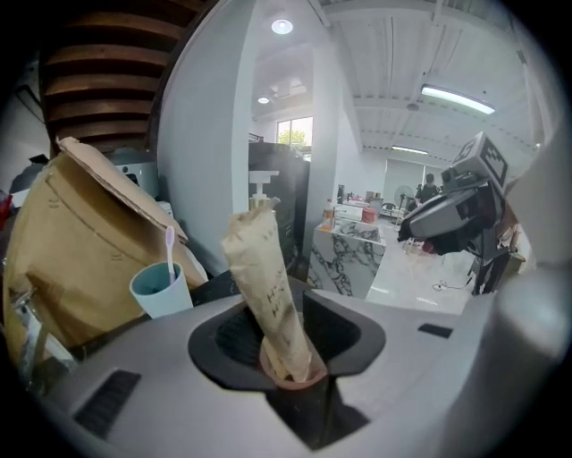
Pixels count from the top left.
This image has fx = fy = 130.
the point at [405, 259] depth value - 222 cm.
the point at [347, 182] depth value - 528 cm.
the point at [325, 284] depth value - 97 cm.
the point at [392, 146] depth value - 377 cm.
